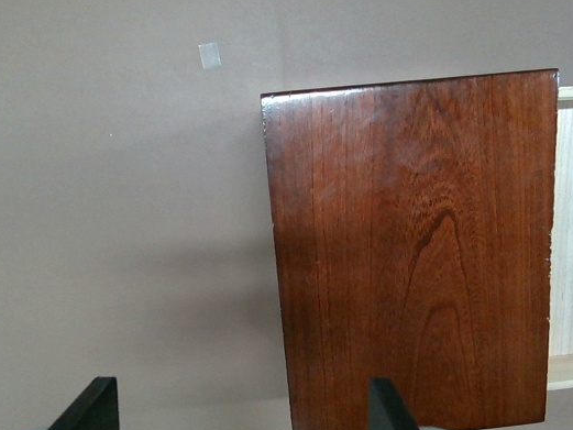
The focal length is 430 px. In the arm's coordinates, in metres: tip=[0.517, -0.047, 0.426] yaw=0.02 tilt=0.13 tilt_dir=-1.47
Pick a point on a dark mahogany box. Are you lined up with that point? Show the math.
Dark mahogany box: at (410, 255)
Where the gripper would land: (259, 203)
Error right in the picture: about 0.141 m
Error up in the picture: about -0.016 m
Picture right, in the arm's axes = (cos(yaw), sin(yaw)) = (cos(0.02), sin(0.02)) = (1.000, 0.020)
Picture up, in the arm's axes = (-sin(yaw), cos(yaw)) = (-0.020, 1.000)
Move = error right * picture right + error up * picture up = 0.141 * (1.000, 0.020) + (-0.016) * (-0.020, 1.000) = (0.141, -0.013) m
Goal = tip + move = (0.517, -0.047) + (0.141, -0.013) = (0.658, -0.060) m
Distance to move = sqrt(0.141^2 + (-0.013)^2) = 0.142 m
Lined up (within 0.02 m)? 0.142 >= 0.02, so no
